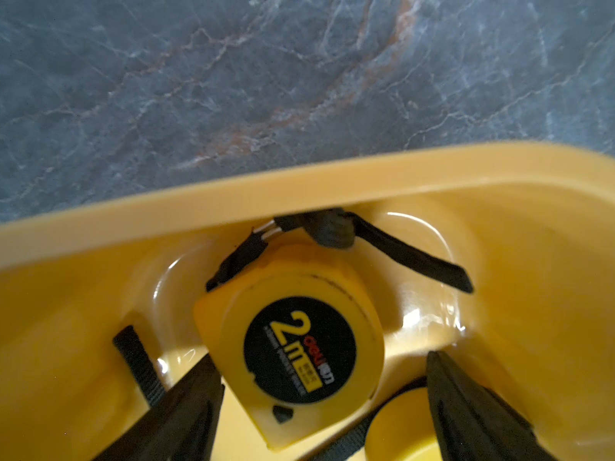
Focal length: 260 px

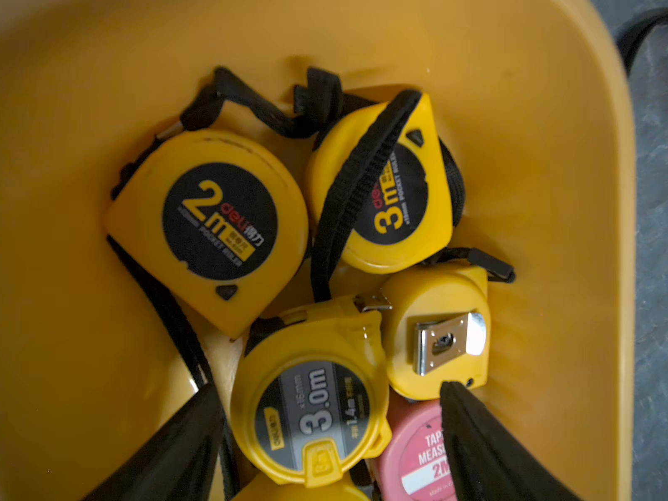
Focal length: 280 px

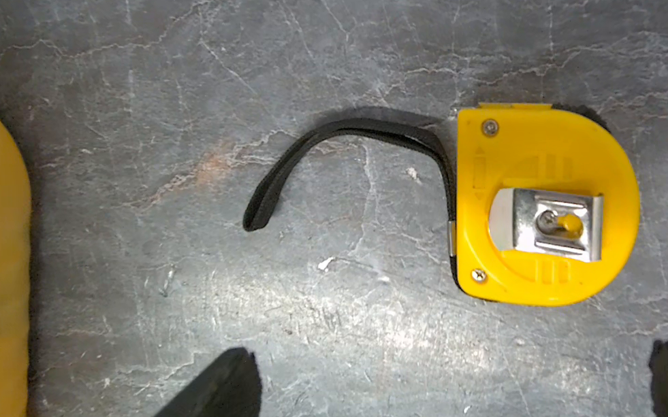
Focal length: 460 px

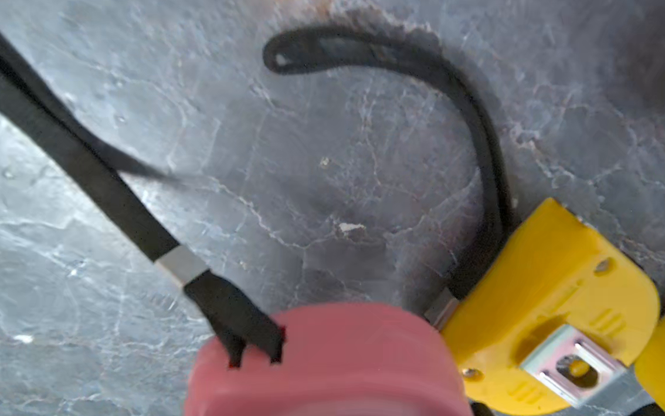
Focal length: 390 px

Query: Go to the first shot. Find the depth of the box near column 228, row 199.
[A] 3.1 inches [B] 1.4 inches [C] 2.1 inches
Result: [B]
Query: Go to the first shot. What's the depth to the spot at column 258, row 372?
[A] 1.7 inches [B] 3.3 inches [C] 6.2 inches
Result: [B]
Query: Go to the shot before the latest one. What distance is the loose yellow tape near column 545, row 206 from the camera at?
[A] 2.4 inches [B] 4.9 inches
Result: [B]
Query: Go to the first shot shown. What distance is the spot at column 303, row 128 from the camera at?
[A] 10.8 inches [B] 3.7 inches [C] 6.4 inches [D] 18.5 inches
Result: [B]
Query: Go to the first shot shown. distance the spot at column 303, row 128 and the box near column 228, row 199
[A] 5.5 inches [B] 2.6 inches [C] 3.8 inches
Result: [B]
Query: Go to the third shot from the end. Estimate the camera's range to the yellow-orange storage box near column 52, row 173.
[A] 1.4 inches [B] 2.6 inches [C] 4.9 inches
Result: [B]
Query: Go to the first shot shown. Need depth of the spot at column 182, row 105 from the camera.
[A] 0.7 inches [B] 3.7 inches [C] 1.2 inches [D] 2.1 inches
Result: [B]
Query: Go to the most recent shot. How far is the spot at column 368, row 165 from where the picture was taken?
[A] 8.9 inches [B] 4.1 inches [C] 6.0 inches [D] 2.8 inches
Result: [B]
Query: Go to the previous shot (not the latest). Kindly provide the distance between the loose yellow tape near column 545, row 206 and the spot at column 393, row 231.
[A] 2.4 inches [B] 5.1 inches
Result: [A]
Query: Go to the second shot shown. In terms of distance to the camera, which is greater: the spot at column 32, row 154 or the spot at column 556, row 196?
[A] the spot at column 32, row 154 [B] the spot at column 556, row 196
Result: [B]
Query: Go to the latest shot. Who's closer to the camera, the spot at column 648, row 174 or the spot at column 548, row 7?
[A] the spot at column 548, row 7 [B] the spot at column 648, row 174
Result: [A]
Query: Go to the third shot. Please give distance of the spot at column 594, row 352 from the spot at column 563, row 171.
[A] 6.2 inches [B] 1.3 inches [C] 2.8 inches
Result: [C]
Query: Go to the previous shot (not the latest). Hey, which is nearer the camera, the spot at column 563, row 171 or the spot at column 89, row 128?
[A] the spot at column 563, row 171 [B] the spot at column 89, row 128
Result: [A]
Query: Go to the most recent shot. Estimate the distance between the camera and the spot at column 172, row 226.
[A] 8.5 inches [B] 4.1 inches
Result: [B]
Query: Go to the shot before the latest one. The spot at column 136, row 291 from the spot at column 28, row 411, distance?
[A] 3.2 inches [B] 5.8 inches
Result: [A]
